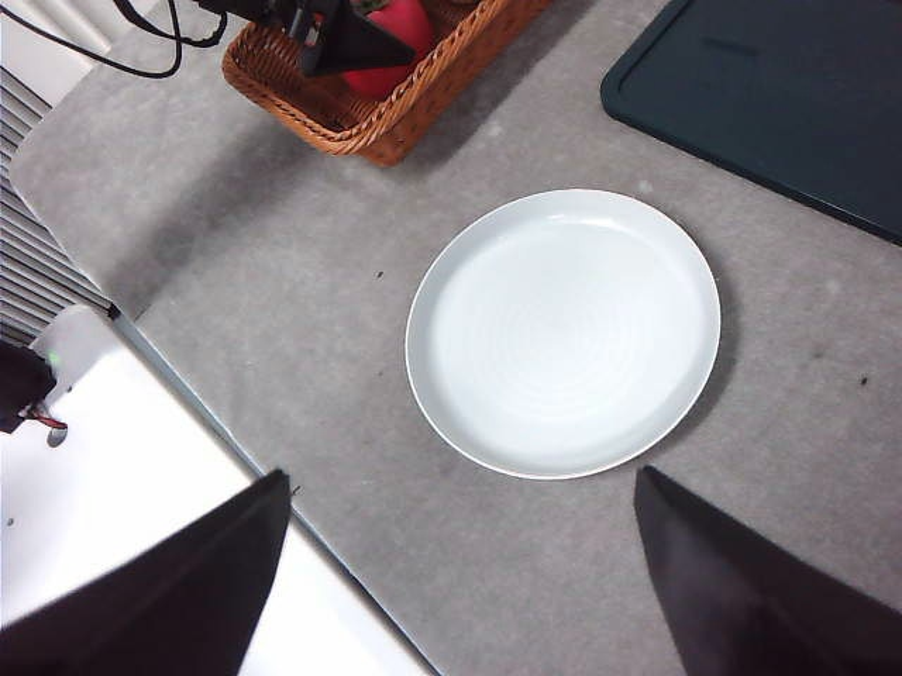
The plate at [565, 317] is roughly 18.3 centimeters across.
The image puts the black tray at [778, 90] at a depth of 39.7 centimeters.
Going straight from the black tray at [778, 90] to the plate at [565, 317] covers 19.5 centimeters.
